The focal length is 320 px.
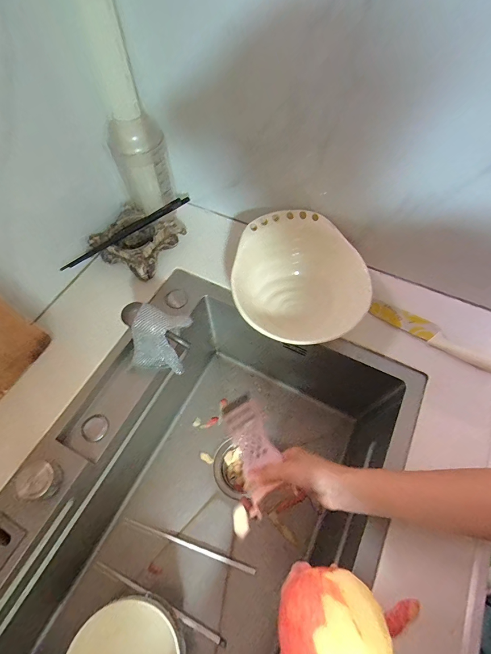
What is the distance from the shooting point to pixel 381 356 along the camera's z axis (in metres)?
0.498

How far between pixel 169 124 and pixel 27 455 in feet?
1.867

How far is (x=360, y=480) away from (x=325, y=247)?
33.9cm

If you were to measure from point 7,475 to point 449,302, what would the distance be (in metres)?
0.707

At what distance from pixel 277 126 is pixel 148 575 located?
2.407ft

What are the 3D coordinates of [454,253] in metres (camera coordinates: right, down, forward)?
(0.350, -0.123, 0.536)

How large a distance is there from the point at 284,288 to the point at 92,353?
0.363 metres

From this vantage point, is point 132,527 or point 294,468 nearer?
point 294,468

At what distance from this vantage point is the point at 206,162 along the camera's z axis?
1.922 feet

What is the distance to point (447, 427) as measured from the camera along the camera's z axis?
46.6 cm

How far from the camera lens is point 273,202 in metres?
0.560

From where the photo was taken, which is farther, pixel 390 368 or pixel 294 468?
pixel 390 368

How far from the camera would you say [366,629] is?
200 millimetres

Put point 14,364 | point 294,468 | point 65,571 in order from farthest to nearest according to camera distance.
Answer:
1. point 65,571
2. point 14,364
3. point 294,468

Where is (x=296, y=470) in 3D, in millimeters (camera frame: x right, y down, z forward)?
(62, 173, 383)

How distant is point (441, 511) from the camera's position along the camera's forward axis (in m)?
0.342

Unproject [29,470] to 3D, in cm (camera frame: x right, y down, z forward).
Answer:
(-27.5, 18.3, 40.7)

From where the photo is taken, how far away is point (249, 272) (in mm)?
503

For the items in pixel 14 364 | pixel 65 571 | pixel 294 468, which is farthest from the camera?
pixel 65 571

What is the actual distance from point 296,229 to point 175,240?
223 millimetres

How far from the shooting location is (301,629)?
201 mm

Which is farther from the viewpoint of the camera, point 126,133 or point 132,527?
point 132,527

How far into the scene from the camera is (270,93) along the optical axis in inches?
17.17
